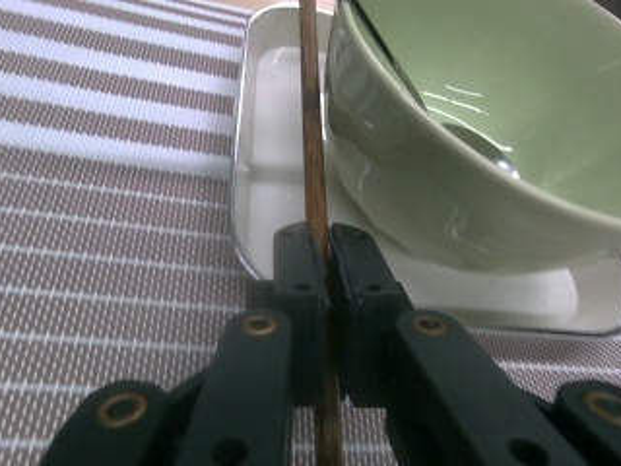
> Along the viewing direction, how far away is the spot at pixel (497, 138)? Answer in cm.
The spot at pixel (497, 138) lies at roughly 18.7 cm from the camera.
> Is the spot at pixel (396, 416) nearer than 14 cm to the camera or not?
Yes.
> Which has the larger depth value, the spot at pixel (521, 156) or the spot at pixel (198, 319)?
Between the spot at pixel (521, 156) and the spot at pixel (198, 319), the greater distance from the camera belongs to the spot at pixel (521, 156).
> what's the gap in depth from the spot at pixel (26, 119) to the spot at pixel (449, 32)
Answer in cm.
Along the optical axis, the spot at pixel (449, 32) is offset behind the spot at pixel (26, 119) by 2.5 cm.
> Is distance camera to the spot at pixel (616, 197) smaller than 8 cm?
No.
